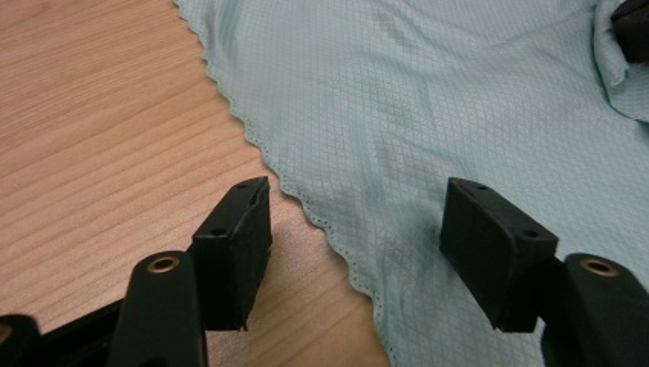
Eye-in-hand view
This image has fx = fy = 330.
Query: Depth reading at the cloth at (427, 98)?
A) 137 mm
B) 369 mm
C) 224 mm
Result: A)
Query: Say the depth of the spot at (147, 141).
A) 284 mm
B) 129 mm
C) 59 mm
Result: B)
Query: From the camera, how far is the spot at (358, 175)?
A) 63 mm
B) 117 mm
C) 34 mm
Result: B)
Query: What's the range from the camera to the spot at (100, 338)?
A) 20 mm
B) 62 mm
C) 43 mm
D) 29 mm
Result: B)
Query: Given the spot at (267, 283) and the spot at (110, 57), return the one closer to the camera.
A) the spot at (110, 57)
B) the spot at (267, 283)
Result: B)
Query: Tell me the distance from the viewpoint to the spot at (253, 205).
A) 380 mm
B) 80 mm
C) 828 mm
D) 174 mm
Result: B)
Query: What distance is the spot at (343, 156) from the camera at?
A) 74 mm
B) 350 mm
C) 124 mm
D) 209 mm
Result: C)
